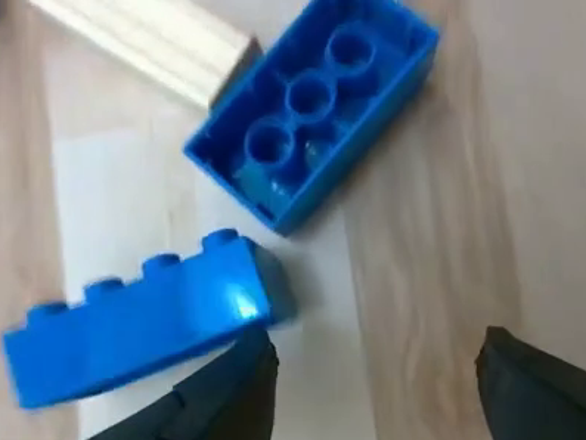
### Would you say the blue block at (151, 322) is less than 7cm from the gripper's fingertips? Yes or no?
Yes.

